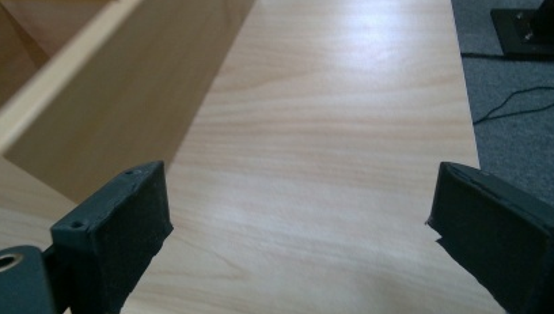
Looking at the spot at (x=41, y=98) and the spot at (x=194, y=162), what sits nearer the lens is the spot at (x=41, y=98).
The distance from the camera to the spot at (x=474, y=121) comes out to 97.4 centimeters.
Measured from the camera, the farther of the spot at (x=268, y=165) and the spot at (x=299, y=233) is the spot at (x=268, y=165).
